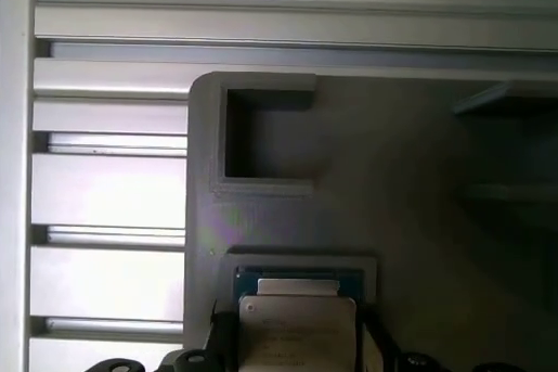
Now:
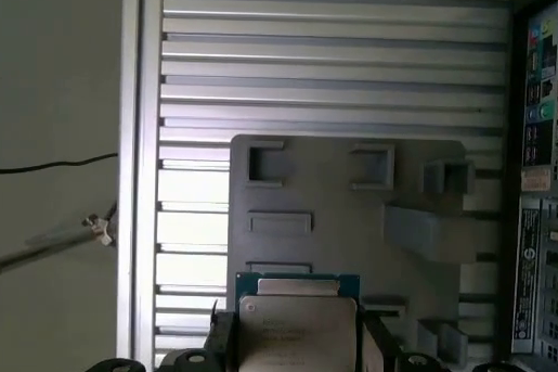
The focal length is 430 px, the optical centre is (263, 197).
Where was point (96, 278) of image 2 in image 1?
hidden
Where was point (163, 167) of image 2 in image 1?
[42, 150]
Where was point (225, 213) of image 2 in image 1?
[180, 251]
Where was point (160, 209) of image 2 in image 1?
[39, 243]
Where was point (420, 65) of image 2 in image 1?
out of view
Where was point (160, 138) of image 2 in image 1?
[36, 85]
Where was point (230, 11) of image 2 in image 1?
out of view
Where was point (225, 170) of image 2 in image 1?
[179, 157]
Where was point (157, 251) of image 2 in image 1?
[33, 332]
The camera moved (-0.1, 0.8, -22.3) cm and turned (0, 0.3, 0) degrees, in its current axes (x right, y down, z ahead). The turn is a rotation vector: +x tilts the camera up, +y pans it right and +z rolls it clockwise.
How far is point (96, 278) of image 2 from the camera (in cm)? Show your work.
In image 1: hidden, so can't triangulate
Estimated depth ≈ 126.1 cm
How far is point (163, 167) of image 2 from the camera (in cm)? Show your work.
In image 1: (42, 150)
Lens distortion: small
Corrected for the turn = (42, 150) rotated by (0, -0.3, 0) degrees = (39, 150)
Disparity in x = 39 − 163 = -124 px
Pixels from centre = 39 − 263 = -224 px
Depth = (focal length × move right − pixels from centre × move ahead) / disparity = (430 × (-0.1) − (-224) × (-22.3)) / (-124) = (-43 − 4995.2) / (-124) = -5038.2 / (-124) = 40.6 cm
